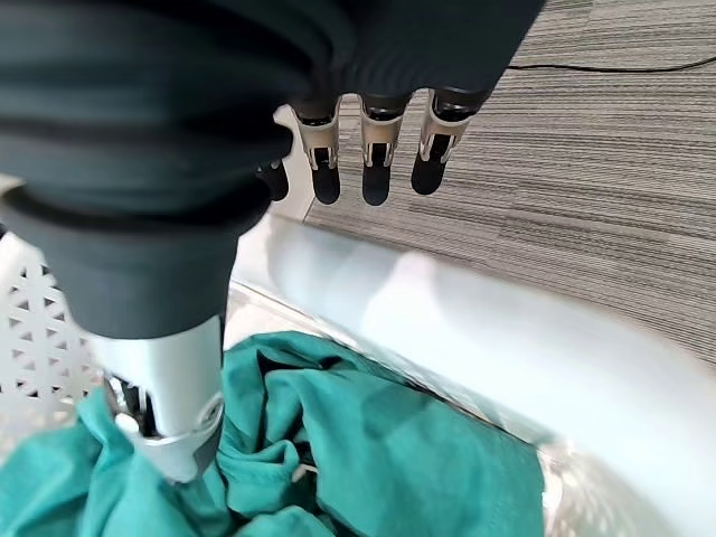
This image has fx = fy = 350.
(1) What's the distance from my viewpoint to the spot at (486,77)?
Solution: 3.3 inches.
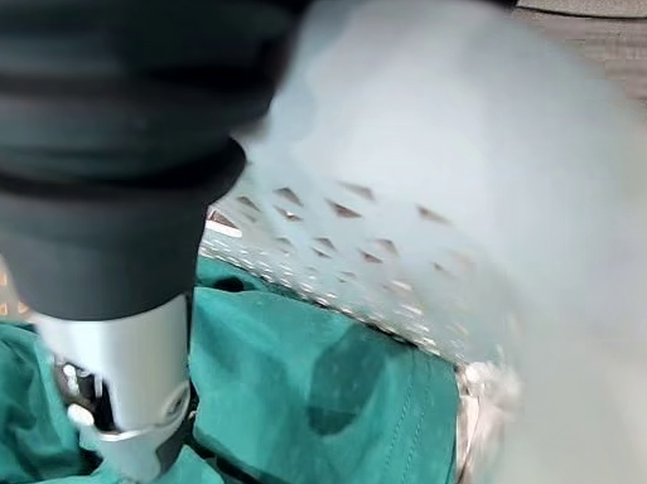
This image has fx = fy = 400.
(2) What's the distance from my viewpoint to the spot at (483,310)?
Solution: 3.6 inches.
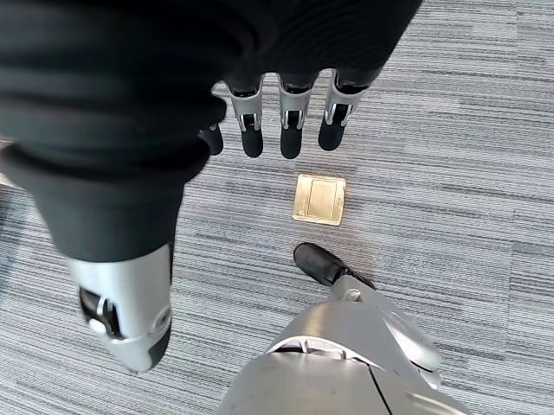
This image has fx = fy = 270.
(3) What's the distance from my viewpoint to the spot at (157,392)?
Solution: 24.2 inches.
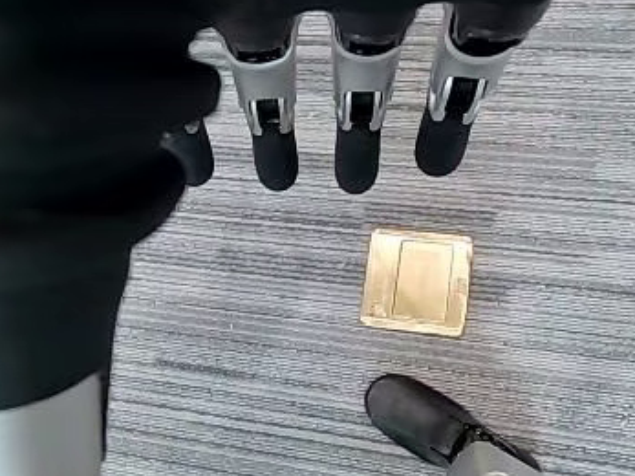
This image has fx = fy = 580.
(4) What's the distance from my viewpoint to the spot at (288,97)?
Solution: 6.9 inches.
